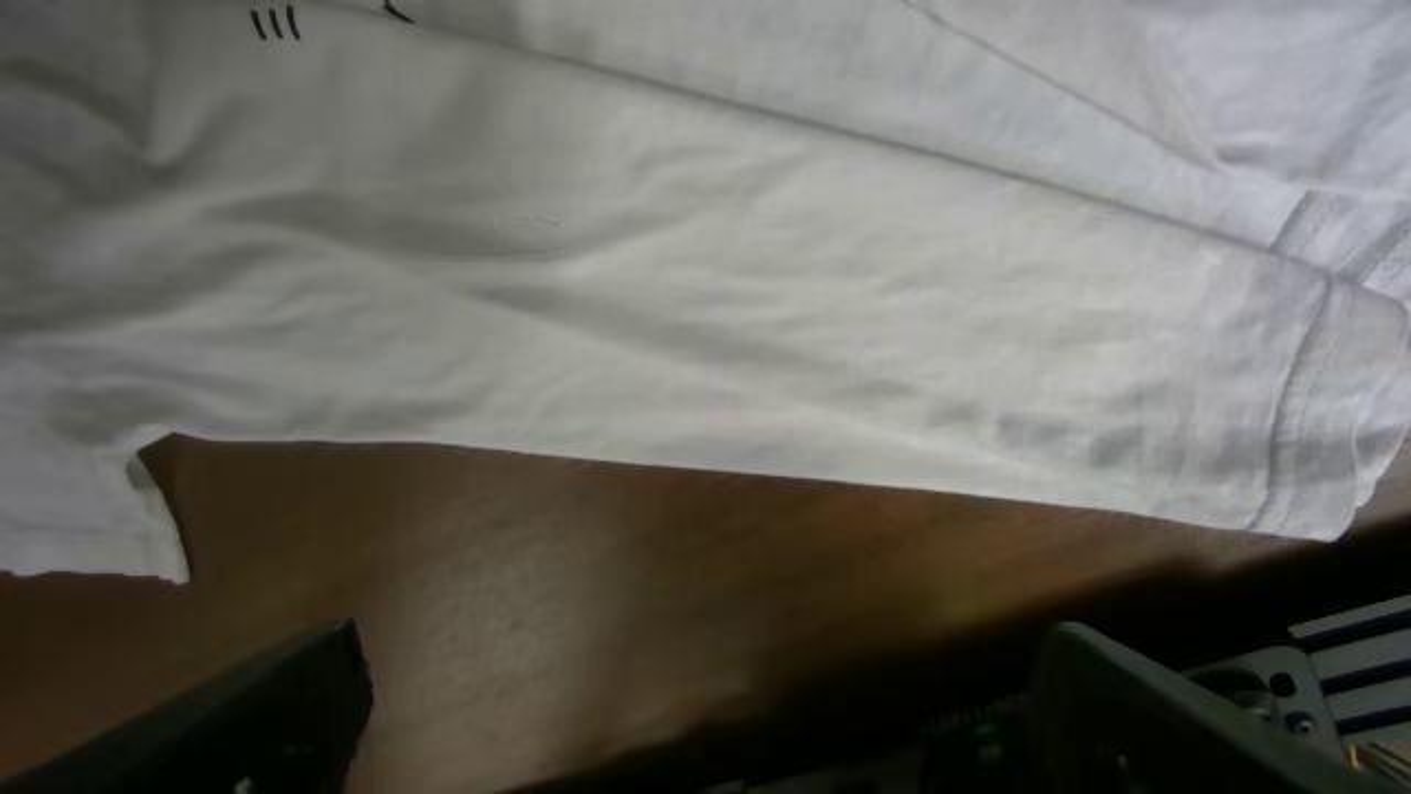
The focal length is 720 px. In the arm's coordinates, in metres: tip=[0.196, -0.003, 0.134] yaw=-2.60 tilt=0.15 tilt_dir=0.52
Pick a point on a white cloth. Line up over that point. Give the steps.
White cloth: at (375, 232)
Going straight down, the gripper lands at: (768, 317)
Offset right in the image ≈ -0.128 m
Offset up in the image ≈ 0.022 m
Image right, in the arm's axes = (cos(yaw), sin(yaw)) = (cos(-2.60), sin(-2.60)) = (-0.857, -0.516)
Image up, in the arm's axes = (-sin(yaw), cos(yaw)) = (0.516, -0.857)
Move = offset right * image right + offset up * image up = -0.128 * (-0.857, -0.516) + 0.022 * (0.516, -0.857) = (0.121, 0.047) m
New position = tip + move = (0.196, -0.003) + (0.121, 0.047) = (0.317, 0.044) m
Distance to move = sqrt(0.121^2 + 0.047^2) = 0.130 m
Lined up already (within 0.02 m)? 0.130 >= 0.02, so no
